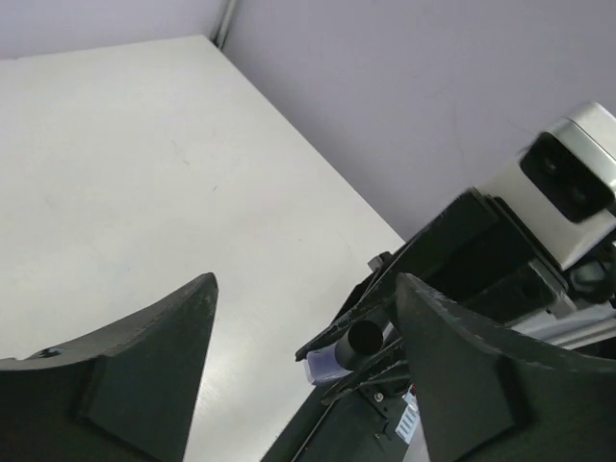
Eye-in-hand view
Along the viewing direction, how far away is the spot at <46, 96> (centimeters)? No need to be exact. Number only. 59
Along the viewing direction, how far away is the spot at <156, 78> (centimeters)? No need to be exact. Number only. 72
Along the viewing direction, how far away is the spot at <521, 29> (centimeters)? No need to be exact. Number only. 59
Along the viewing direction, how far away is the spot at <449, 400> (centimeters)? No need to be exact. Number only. 9
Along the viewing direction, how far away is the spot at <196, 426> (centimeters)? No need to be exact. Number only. 46
